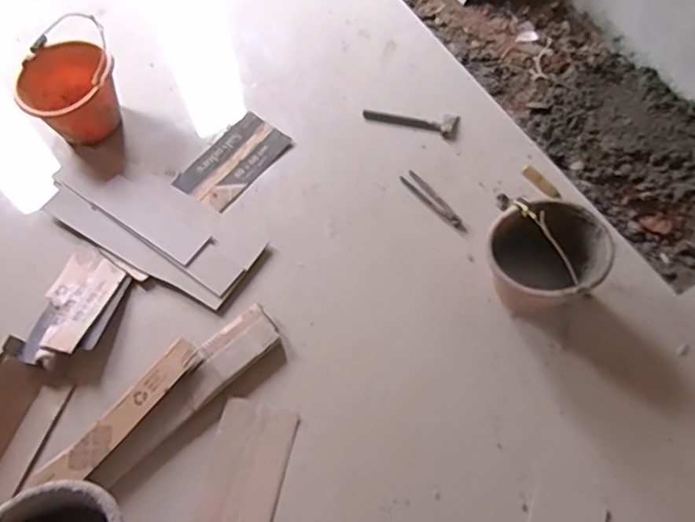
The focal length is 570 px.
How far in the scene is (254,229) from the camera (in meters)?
1.564

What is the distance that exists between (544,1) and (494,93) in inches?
20.12

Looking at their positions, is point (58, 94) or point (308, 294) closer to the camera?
point (308, 294)

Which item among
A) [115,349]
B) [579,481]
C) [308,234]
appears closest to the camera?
[579,481]

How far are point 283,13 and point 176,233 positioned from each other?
95.6cm

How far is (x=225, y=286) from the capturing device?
1.479 metres

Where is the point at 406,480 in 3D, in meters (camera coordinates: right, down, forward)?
(0.128, 0.482, 1.250)

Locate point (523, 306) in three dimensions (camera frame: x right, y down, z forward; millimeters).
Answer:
(431, 111, 1399)

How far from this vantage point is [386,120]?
68.84 inches

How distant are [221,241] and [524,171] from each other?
33.67 inches

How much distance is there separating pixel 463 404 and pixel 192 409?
24.66 inches

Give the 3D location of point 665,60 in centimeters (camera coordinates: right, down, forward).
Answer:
(100.8, -63.7, 180.7)

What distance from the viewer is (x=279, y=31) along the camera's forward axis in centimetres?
197.2

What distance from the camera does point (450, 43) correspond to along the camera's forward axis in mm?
1927

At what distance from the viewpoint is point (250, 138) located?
170.8 centimetres

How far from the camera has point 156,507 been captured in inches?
48.15

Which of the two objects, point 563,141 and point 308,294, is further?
point 563,141

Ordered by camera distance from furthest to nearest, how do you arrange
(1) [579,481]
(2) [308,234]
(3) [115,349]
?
(2) [308,234] → (3) [115,349] → (1) [579,481]

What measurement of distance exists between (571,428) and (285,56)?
1.418m

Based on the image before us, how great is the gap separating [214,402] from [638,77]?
1.645 meters

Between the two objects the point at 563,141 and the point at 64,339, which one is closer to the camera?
the point at 64,339

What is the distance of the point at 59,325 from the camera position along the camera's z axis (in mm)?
1379

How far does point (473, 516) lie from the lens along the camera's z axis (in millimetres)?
1236
